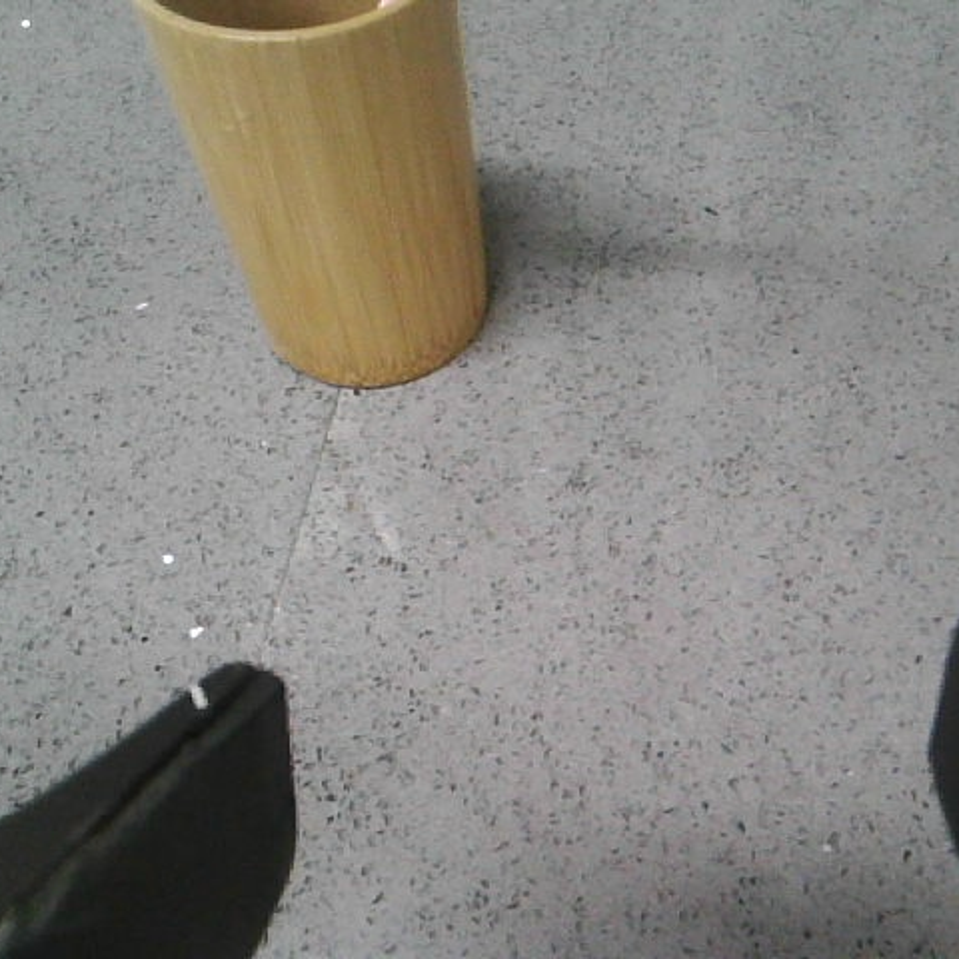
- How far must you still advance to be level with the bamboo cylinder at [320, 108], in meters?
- about 0.161 m
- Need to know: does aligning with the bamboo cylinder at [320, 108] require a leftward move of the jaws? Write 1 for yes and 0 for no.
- 1
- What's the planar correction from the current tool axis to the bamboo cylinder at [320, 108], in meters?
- left 0.070 m, up 0.065 m
